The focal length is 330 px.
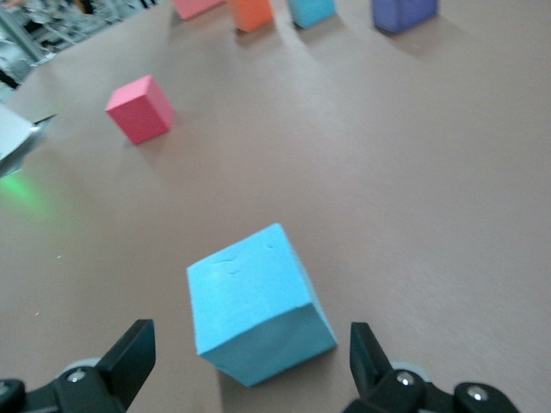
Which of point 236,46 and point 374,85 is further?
point 236,46

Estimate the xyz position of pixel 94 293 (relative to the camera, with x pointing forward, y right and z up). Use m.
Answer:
(0.307, -0.170, -0.080)

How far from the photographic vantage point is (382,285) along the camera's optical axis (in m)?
0.219

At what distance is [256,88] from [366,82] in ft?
0.505

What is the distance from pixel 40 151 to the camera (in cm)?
58.9

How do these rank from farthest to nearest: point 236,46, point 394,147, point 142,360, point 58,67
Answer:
point 58,67 → point 236,46 → point 394,147 → point 142,360

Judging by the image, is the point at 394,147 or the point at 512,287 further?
the point at 394,147

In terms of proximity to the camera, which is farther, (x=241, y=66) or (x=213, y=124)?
(x=241, y=66)

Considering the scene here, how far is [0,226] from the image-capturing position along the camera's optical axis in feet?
1.490

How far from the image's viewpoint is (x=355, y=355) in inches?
5.47

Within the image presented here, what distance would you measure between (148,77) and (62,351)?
0.357m

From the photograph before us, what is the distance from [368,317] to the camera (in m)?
0.208

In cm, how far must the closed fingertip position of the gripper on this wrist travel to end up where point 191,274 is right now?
5.8

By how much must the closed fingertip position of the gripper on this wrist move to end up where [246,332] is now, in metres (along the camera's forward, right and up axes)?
(0.001, -0.005, -0.002)

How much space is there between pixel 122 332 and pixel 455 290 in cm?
24.7

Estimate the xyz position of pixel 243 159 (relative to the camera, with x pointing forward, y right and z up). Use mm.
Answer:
(363, -37, 53)

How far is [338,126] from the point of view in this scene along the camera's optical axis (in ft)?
1.125

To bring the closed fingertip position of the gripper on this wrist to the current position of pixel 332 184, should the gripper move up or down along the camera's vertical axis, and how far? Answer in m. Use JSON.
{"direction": "up", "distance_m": 0.080}

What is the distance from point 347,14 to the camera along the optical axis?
0.518 meters

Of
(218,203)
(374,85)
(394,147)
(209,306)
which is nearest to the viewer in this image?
(209,306)

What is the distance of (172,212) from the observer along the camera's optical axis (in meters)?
0.345

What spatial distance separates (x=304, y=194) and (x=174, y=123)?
27.1 centimetres

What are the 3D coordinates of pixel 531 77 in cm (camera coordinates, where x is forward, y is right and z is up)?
(29.5, 22.7, 11.7)

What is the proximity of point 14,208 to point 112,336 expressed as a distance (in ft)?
1.119

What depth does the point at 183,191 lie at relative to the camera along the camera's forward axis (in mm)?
362

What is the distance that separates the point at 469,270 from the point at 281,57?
16.18 inches

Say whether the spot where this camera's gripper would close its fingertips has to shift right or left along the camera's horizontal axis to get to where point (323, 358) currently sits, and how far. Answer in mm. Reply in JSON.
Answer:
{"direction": "right", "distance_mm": 39}
